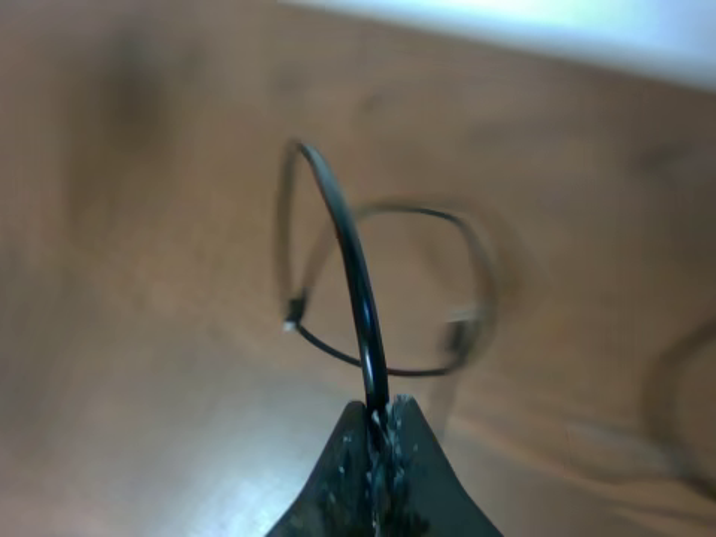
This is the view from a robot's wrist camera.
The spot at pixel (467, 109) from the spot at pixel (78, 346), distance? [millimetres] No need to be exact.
420 millimetres
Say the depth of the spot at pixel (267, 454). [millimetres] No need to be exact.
401 millimetres
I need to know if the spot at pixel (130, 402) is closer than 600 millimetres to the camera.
yes
